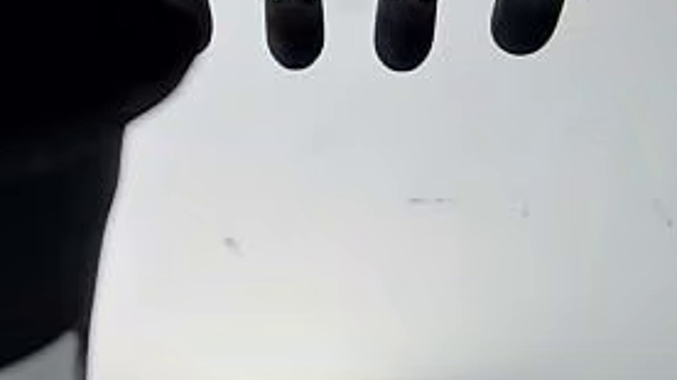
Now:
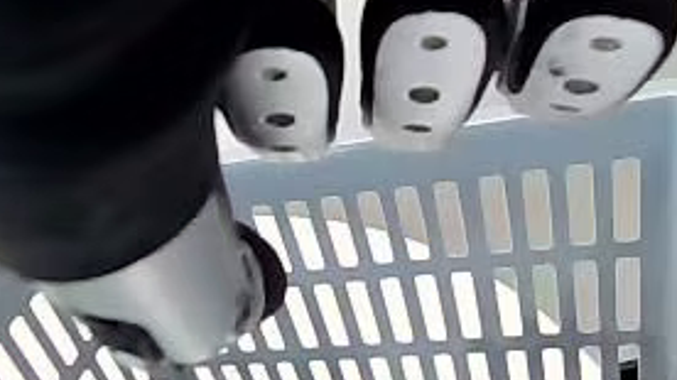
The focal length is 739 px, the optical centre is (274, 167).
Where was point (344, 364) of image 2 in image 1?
out of view
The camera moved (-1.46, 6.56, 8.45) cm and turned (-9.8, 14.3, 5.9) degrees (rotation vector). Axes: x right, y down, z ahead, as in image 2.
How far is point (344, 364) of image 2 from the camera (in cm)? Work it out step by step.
In image 1: out of view, so can't triangulate
Depth by eye ≈ 33.1 cm
